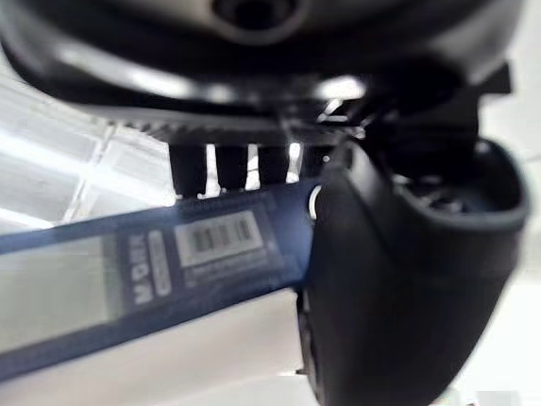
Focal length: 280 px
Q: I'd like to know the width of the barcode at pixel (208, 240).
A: 1.2 cm.
